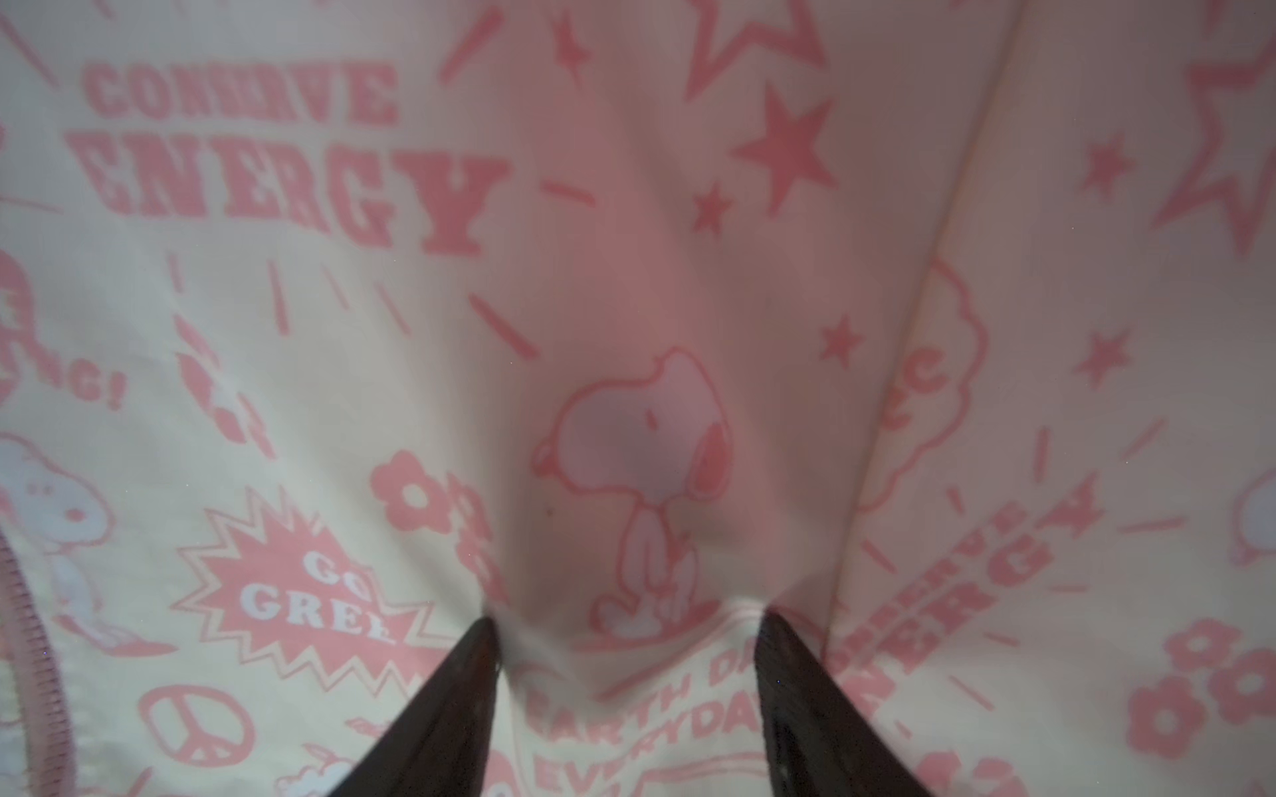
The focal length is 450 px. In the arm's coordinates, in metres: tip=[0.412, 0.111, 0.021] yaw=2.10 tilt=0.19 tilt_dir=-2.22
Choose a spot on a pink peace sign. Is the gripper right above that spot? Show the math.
Pink peace sign: pixel (188, 742)
Going straight down, the gripper lands at: (631, 629)
Offset right in the picture ≈ -0.120 m
Offset up in the picture ≈ -0.045 m
Picture right, in the arm's axes = (cos(yaw), sin(yaw)) = (cos(2.10), sin(2.10)) = (-0.505, 0.863)
Picture up, in the arm's axes = (-sin(yaw), cos(yaw)) = (-0.863, -0.505)
Move = offset right × picture right + offset up × picture up = -0.120 × (-0.505, 0.863) + (-0.045) × (-0.863, -0.505) = (0.099, -0.081) m
Target = tip + move = (0.412, 0.111) + (0.099, -0.081) = (0.511, 0.030) m
Distance to move = √(0.099² + (-0.081)²) = 0.128 m
Lined up (within 0.02 m)? 0.128 ≥ 0.02, so no
